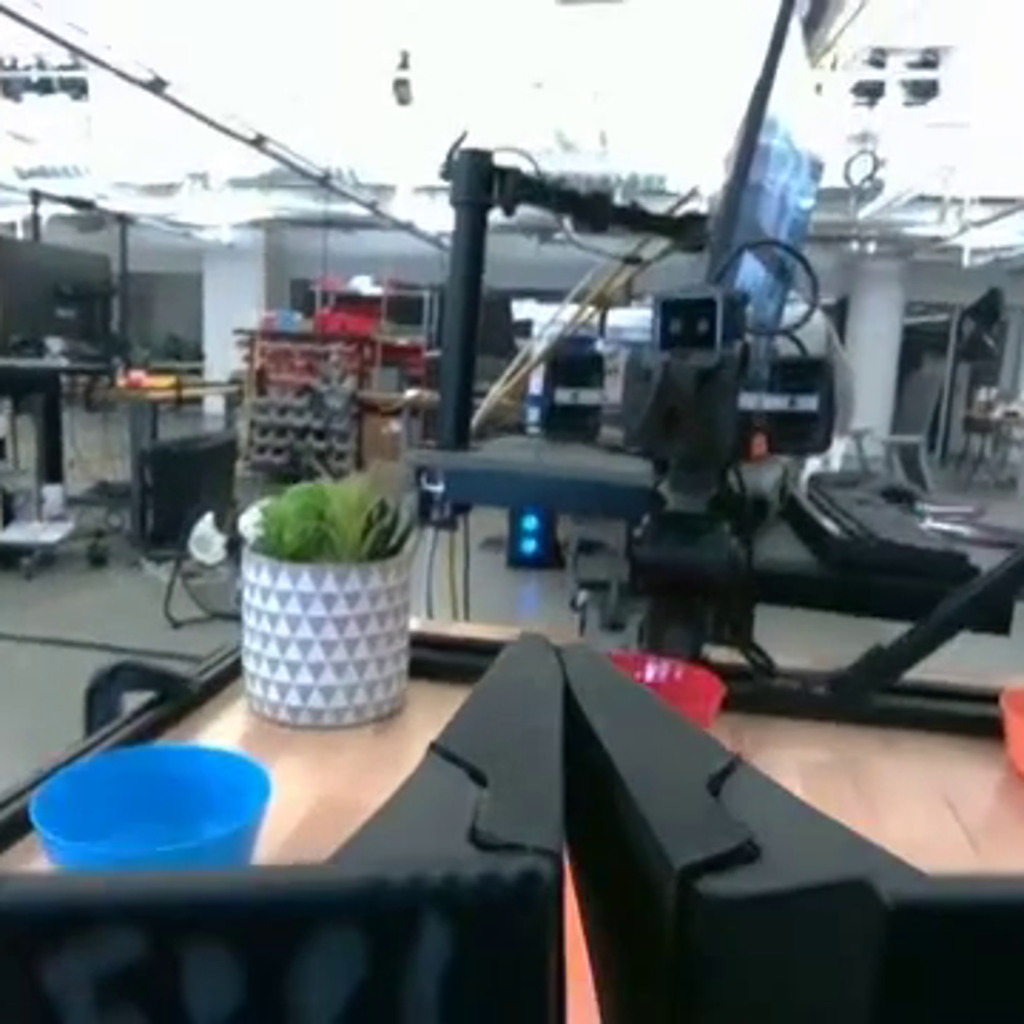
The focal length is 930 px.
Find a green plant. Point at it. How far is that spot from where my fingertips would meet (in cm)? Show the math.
Where the fingertips would meet: at (568, 684), depth ≈ 11.0 cm
Green plant: at (334, 524), depth ≈ 64.5 cm
Forward = object depth − fingertip depth = 64.5 − 11.0 = 53.5 cm
Right of the fingertips ≈ -11.4 cm
Down from the fingertips ≈ -1.8 cm
Straight-line distance = √(forward² + right² + down²) = √(53.5² + (-11.4)² + (-1.8)²) = 54.7 cm
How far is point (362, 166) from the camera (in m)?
4.753
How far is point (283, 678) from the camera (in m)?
0.624
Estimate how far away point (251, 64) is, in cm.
463.4
